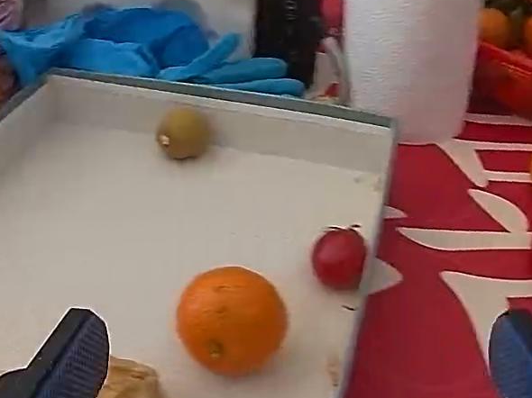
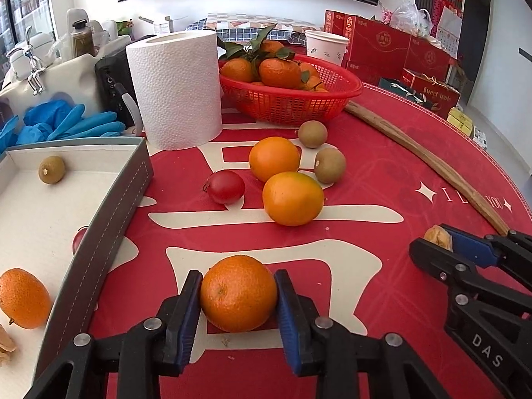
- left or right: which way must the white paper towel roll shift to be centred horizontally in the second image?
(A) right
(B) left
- (A)
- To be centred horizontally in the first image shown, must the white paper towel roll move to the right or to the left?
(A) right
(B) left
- (B)
